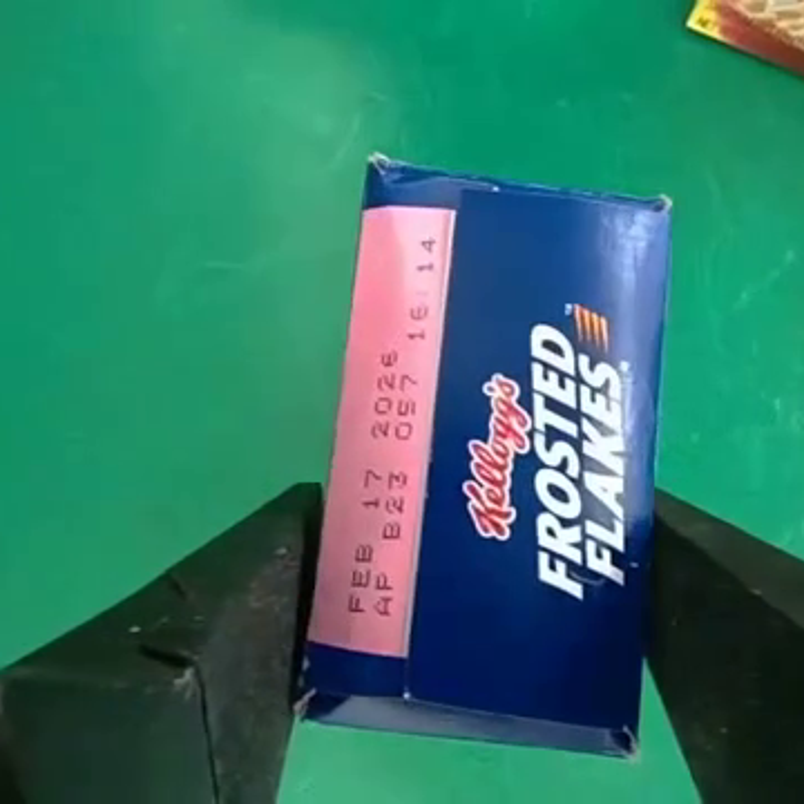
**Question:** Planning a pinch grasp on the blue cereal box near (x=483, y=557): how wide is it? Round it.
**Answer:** 4cm

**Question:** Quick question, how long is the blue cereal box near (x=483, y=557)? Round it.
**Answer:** 7cm

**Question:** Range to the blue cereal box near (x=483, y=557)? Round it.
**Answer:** 8cm

